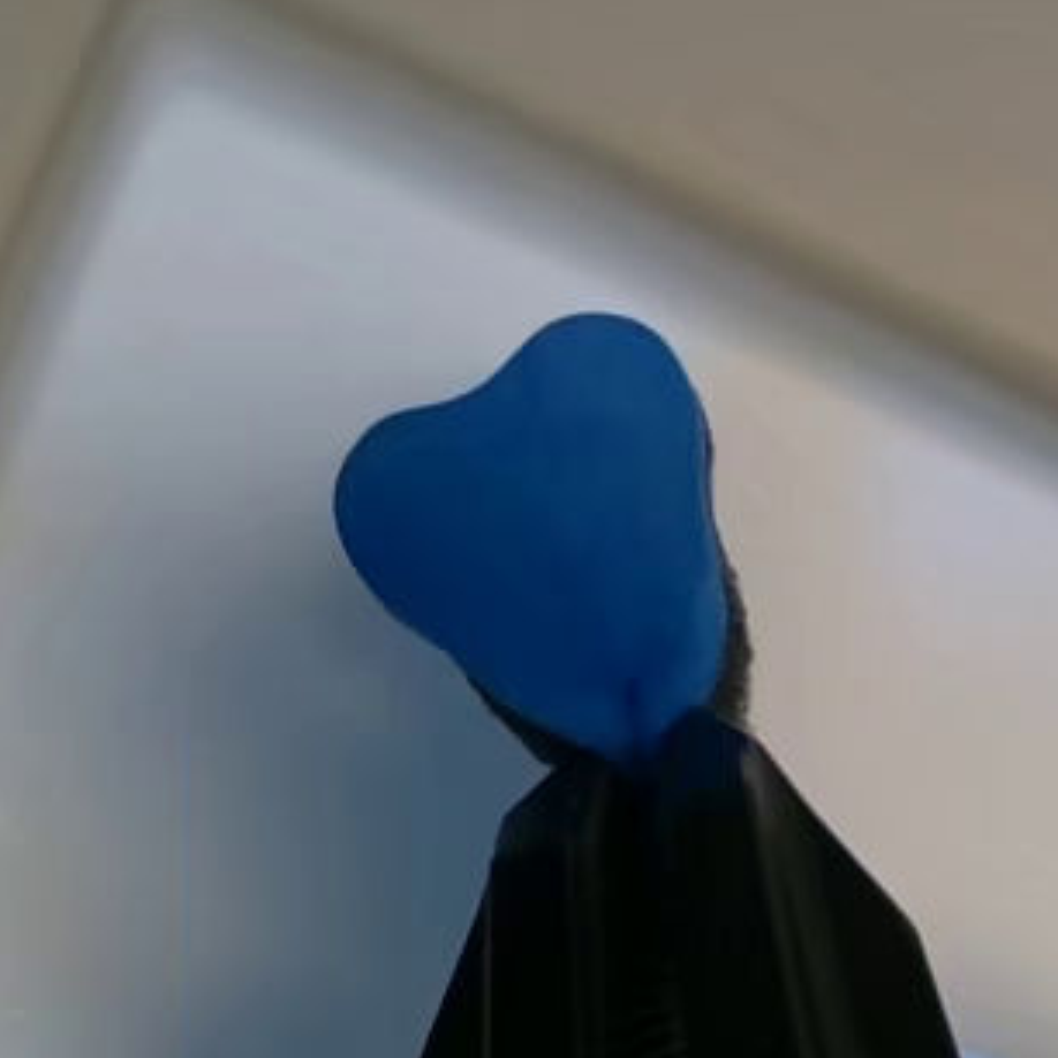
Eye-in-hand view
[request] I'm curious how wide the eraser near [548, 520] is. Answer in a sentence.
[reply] The breadth of the eraser near [548, 520] is about 3.1 cm.
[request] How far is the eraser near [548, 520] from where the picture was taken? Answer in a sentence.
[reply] The depth of the eraser near [548, 520] is 12.8 cm.
